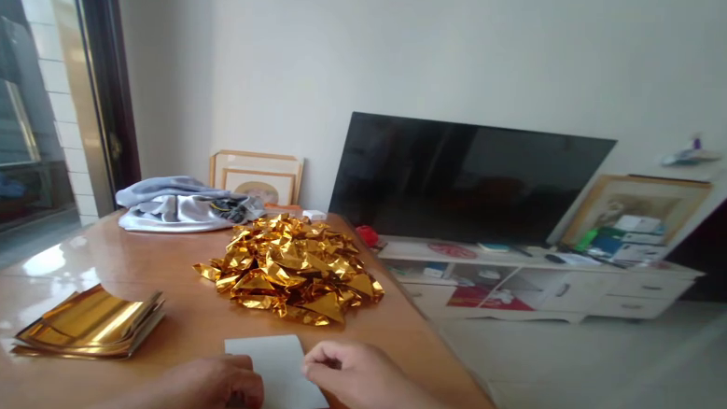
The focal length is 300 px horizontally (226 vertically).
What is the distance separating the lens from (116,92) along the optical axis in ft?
3.529

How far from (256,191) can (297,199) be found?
0.765 feet

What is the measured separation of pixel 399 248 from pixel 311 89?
1155 millimetres

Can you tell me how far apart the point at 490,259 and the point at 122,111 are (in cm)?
195.7

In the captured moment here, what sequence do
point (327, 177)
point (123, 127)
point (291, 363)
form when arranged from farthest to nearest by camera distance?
point (327, 177), point (123, 127), point (291, 363)

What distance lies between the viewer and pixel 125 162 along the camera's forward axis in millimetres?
1184

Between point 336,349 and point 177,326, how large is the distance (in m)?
0.273

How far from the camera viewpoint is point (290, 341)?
0.369 meters

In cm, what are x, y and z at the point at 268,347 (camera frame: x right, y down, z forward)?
(-11.9, 25.0, 34.2)

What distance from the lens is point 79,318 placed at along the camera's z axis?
295 mm

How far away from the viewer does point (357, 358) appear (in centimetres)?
26.8

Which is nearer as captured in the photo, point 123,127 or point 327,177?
point 123,127

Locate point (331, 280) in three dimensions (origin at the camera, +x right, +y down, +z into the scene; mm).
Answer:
(-57, 190, 549)

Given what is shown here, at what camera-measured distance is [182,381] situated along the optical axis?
20.1 centimetres

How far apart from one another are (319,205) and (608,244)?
1769 mm

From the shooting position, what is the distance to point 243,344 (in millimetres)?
338

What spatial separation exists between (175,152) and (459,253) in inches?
65.08

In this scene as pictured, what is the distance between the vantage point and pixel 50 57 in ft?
3.213

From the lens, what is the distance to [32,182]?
4.087ft

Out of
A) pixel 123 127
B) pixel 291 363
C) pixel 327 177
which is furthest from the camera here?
pixel 327 177

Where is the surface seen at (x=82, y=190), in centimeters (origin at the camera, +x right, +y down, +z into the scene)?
(-133.3, -11.8, 119.2)
